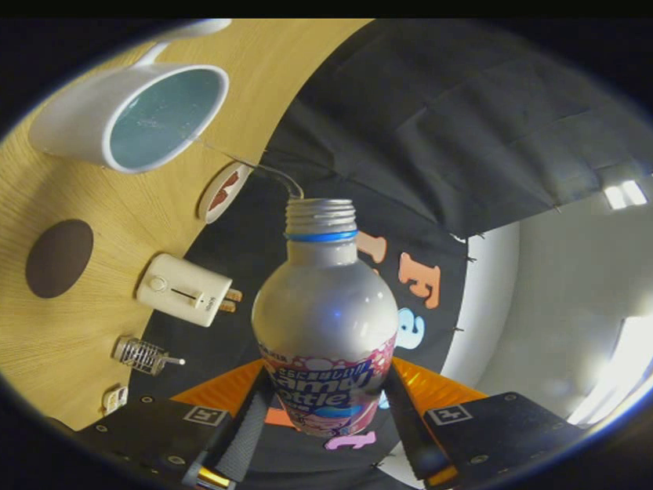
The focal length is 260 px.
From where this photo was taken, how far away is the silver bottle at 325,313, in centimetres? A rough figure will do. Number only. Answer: 9
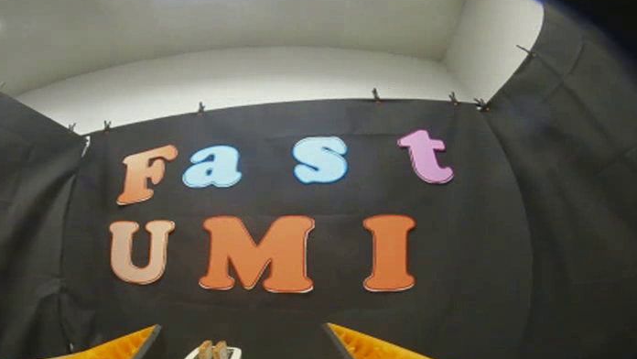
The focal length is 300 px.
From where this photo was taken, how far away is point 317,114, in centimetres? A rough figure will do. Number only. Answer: 115
